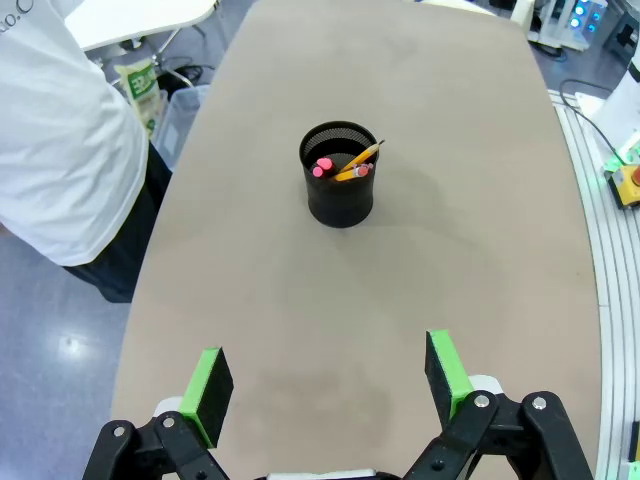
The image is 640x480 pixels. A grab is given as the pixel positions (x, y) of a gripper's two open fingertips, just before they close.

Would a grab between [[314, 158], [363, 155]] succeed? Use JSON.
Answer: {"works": false, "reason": "finger_hits_object"}

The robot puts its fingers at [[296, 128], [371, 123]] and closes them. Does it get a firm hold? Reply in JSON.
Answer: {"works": false, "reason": "misses"}

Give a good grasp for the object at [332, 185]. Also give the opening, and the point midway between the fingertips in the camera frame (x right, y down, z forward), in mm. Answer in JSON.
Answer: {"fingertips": [[296, 159], [381, 155]], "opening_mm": 90, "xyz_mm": [17, -96, 376]}

